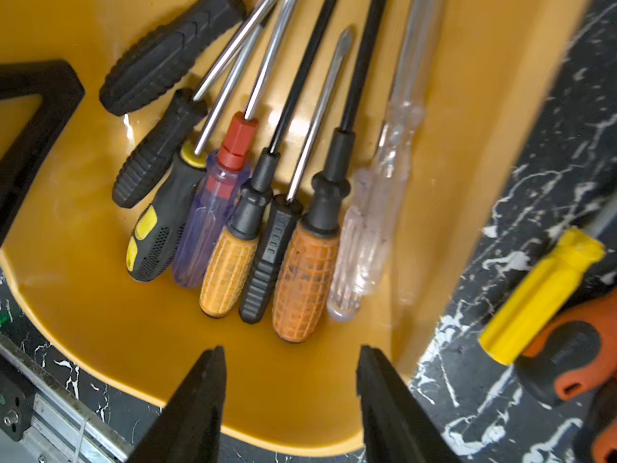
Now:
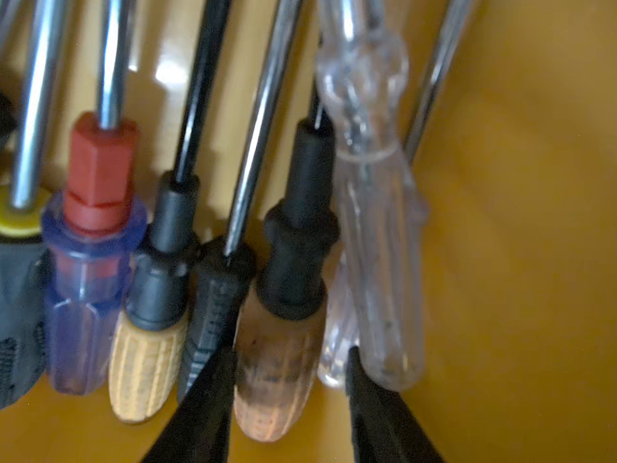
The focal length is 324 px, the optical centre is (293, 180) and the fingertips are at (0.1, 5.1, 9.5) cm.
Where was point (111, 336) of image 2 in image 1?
[215, 242]
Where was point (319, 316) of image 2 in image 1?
[336, 242]
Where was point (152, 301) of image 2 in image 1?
[245, 219]
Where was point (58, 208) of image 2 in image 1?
[215, 154]
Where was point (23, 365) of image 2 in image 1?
[167, 249]
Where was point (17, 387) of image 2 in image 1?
[159, 264]
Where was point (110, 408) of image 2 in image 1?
[199, 300]
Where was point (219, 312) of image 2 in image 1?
[278, 235]
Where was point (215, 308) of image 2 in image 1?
[276, 232]
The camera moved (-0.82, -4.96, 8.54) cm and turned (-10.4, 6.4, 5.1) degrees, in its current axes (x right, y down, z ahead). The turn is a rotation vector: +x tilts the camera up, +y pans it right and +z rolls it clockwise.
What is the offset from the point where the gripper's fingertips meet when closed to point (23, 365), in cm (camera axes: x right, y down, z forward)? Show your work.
Same point in image 1: (167, 249)
Lens distortion: small
Without the rotation = (167, 249) rotated by (10.4, -6.4, -5.1) degrees = (131, 204)
Parallax in y = 204 - 365 = -161 px
Pixels from centre = 204 - 180 = 24 px
Depth = (focal length * move down - pixels from centre * move ahead) / parallax = (324 * (-4.96) - 24 * 8.54) / (-161) = (-1607.04 - 204.96) / (-161) = -1812 / (-161) = 11.3 cm
Right of the camera: about -9.5 cm
Down from the camera: about 6.0 cm
From the fingertips = (right, down, depth) - fingertips = (-9.5, 6.0, 11.3) - (0.1, 5.1, 9.5) = (-9.6, 0.9, 1.8) cm
Between the fingers? no
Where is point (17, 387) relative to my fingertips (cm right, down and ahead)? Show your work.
Same point in image 1: (159, 264)
Lens distortion: small
Without the rotation = (159, 264) rotated by (10.4, -6.4, -5.1) degrees = (126, 219)
Parallax in y = 219 - 387 = -168 px
Pixels from centre = 219 - 180 = 39 px
Depth = (focal length * move down - pixels from centre * move ahead) / parallax = (324 * (-4.96) - 39 * 8.54) / (-168) = (-1607.04 - 333.06) / (-168) = -1940.1 / (-168) = 11.5 cm
Right of the camera: about -9.8 cm
Down from the camera: about 6.9 cm
From the fingertips = (right, down, depth) - fingertips = (-9.8, 6.9, 11.5) - (0.1, 5.1, 9.5) = (-9.9, 1.8, 2.0) cm
Between the fingers? no
